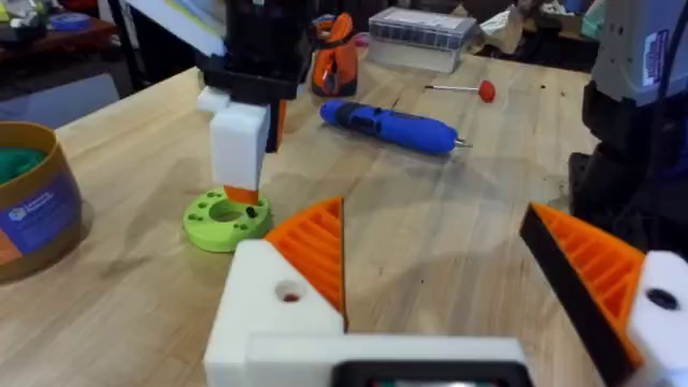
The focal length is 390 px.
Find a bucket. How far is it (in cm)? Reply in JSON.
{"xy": [31, 204], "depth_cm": 32.9}
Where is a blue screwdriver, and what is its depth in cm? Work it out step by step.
Pixel: (392, 123)
Opposite edges: (386, 142), (394, 111)
Size in the image = sqrt((394 - 386)**2 + (142 - 111)**2) = 32 px
Physical size ~ 4.5 cm
Depth = focal length * physical size / size in the image = 390 * 4.5 / 32 = 54.8 cm
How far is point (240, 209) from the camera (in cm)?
42.7
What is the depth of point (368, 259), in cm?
38.7
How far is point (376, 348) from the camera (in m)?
0.100
